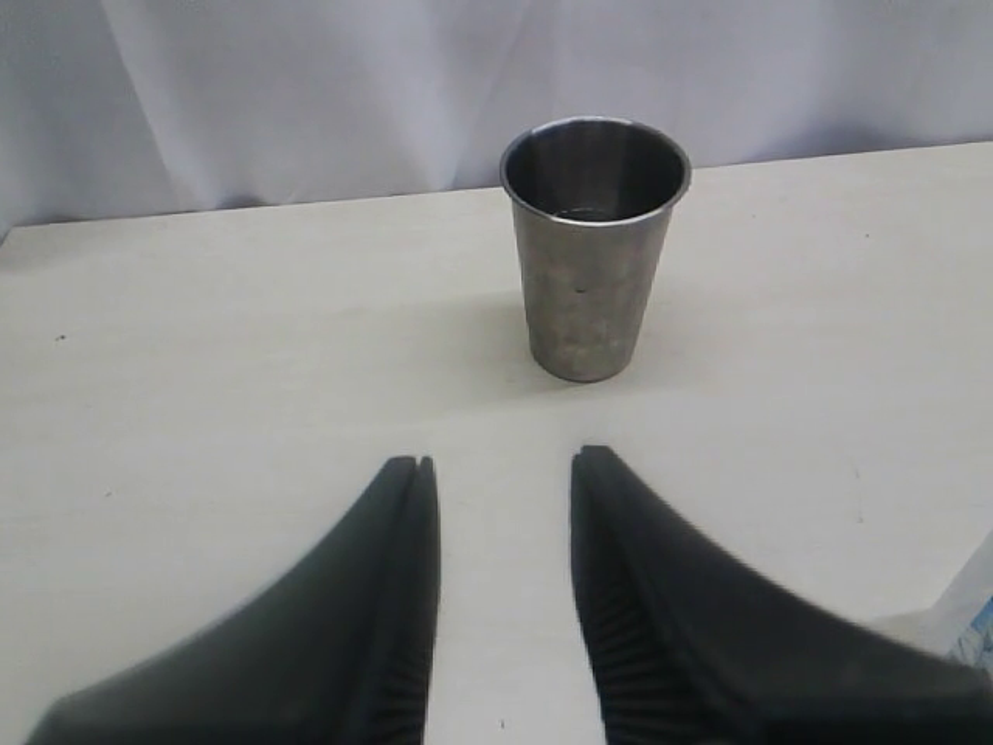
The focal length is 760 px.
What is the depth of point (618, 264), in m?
0.35
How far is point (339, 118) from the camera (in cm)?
53.7
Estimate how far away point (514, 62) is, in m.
0.52
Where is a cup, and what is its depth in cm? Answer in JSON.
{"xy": [595, 249], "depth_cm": 34.4}
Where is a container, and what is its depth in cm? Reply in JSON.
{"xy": [970, 615], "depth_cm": 28.3}
